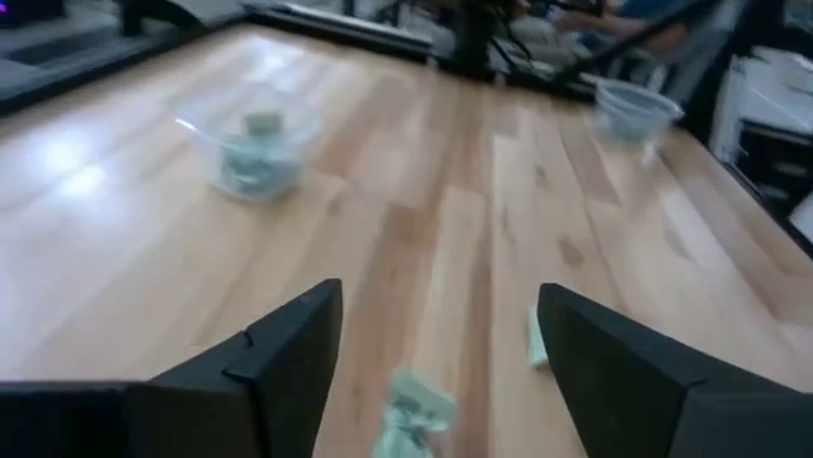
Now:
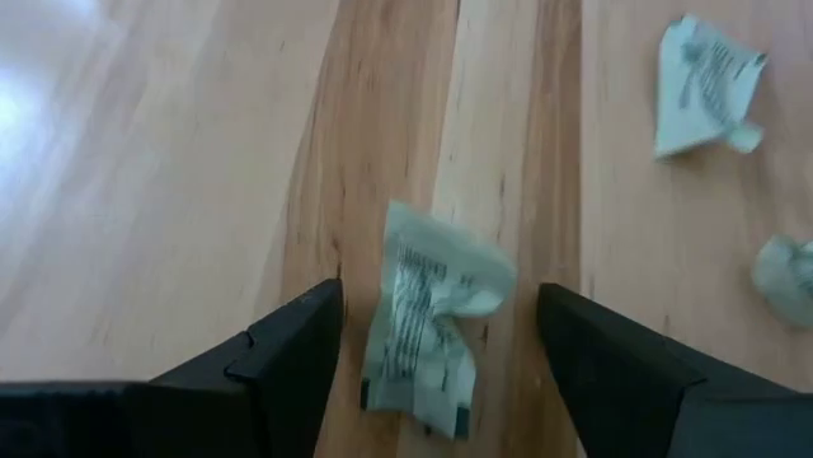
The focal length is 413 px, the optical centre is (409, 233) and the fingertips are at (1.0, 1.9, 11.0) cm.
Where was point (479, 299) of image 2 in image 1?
[437, 426]
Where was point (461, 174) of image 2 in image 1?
[428, 357]
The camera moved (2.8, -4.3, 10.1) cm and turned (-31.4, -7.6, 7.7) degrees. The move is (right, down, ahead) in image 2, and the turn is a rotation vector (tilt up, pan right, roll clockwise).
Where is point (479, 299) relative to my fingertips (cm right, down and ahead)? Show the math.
In image 1: (437, 426)
Lens distortion: small
Corrected for the turn = (437, 426) rotated by (31.4, 7.6, -7.7) degrees = (498, 180)
Disparity in y = 180 - 299 = -119 px
Pixels from centre = 180 - 233 = -53 px
Depth = (focal length * move down - pixels from centre * move ahead) / disparity = (413 * (-4.3) - (-53) * 10.1) / (-119) = (-1775.9 - (-535.3)) / (-119) = -1240.6 / (-119) = 10.4 cm
Right of the camera = (x - centre x) * depth / focal length = (479 - 409) * 10.4 / 413 = 1.8 cm
Down from the camera = (y - centre y) * depth / focal length = (299 - 233) * 10.4 / 413 = 1.7 cm
Offset = (right, down, depth) - fingertips = (1.8, 1.7, 10.4) - (1.0, 1.9, 11.0) = (0.8, -0.2, -0.6) cm
Between the fingers? yes
